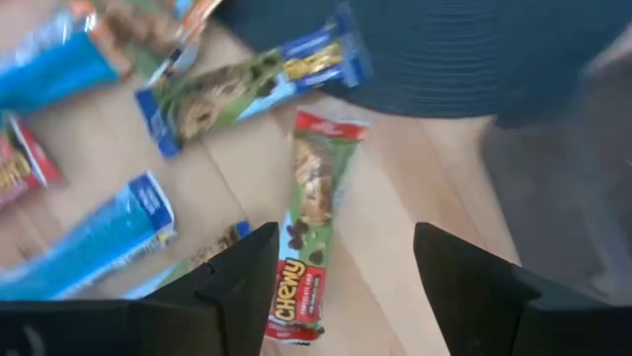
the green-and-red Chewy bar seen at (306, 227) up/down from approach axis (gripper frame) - down: 32 mm
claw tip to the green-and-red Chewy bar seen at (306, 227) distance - 72 mm
